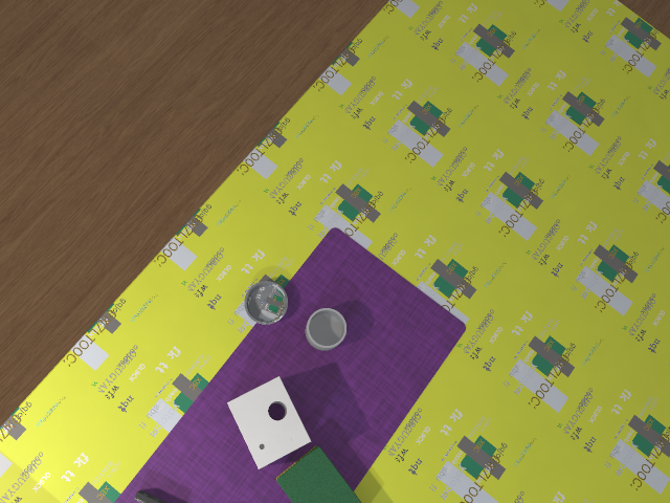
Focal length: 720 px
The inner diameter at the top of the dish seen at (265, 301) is 5.8cm.
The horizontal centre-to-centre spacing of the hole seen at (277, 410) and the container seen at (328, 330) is 13.5cm.
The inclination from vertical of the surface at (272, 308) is 90 deg.
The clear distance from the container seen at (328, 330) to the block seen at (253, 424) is 6.9cm.
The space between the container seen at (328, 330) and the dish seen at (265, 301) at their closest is 3.4cm.
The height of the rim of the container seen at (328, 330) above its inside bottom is 2.8cm.
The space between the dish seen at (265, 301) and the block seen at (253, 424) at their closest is 7.9cm.
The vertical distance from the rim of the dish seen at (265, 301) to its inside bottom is 1.4cm.
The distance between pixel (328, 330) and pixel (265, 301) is 10.2cm.
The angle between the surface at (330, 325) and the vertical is 90 deg.
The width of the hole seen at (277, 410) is 2.5cm.
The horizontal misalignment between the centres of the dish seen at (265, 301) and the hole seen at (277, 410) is 15.5cm.
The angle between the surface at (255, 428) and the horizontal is 0 deg.
